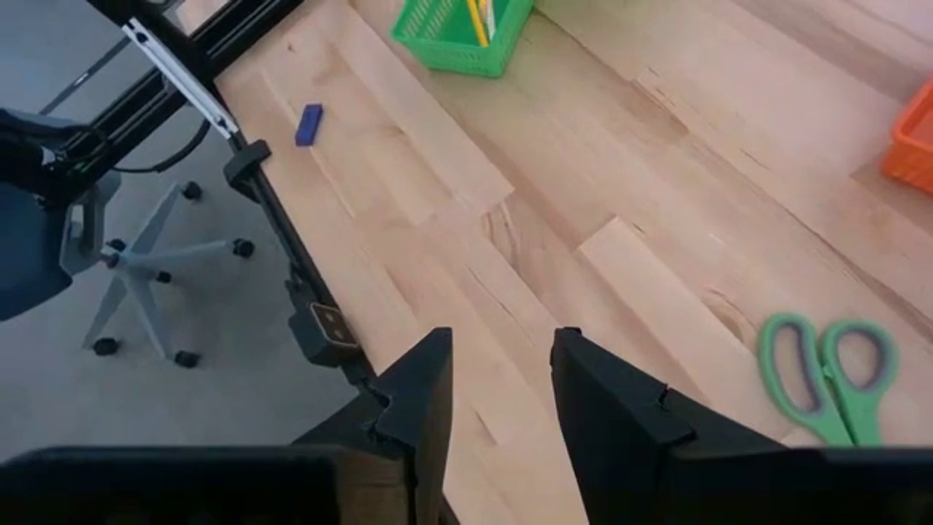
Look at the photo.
What direction should the gripper shift laterally to get farther from the green-handled scissors? Format: JSON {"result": "left"}
hand left of the orange bin located at (x=908, y=161)? Format: JSON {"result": true}
Would a 0.1 meters advance along the gripper axis leave the fingertips short of the level of the orange bin located at (x=908, y=161)? Format: JSON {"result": true}
